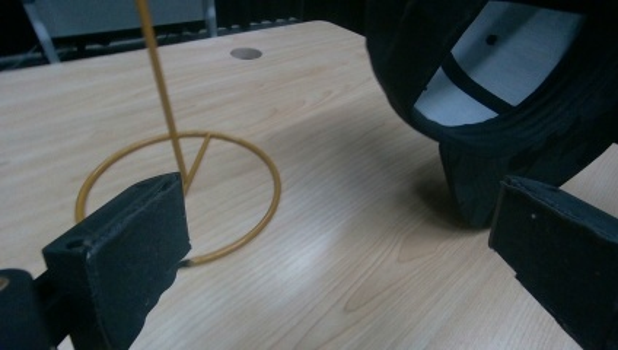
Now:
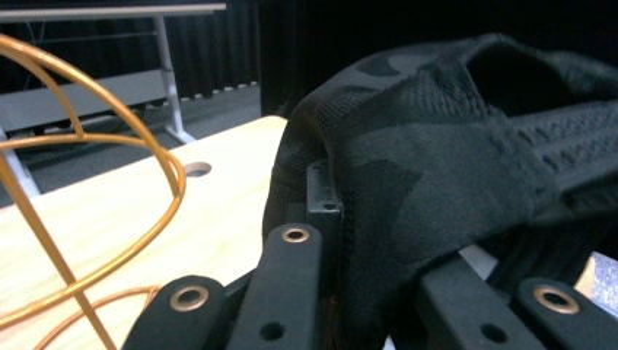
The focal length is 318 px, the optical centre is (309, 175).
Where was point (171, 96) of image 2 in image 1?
[209, 19]
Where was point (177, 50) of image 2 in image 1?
out of view
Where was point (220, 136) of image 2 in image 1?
[269, 31]
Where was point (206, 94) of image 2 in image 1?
[243, 25]
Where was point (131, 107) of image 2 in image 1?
[168, 30]
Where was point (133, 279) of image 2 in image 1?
[189, 125]
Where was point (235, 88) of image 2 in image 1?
[272, 22]
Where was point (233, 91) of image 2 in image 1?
[271, 24]
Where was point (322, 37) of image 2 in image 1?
out of view
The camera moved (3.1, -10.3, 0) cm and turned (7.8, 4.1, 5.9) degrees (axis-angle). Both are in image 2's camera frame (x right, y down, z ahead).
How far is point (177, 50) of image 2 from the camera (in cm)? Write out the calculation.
In image 1: out of view, so can't triangulate
Depth by eye ≈ 213.0 cm
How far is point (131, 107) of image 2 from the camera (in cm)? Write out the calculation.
In image 1: (168, 30)
Lens distortion: small
Without the rotation = (168, 30) rotated by (-7.8, -4.1, -5.9) degrees = (136, 91)
Disparity in y = 91 - 107 = -16 px
Pixels from centre = 91 - 175 = -84 px
Depth = (focal length × move down - pixels from centre × move ahead) / disparity = (318 × (-10.3) - (-84) × 0) / (-16) = (-3275.4 - 0) / (-16) = -3275.4 / (-16) = 204.7 cm
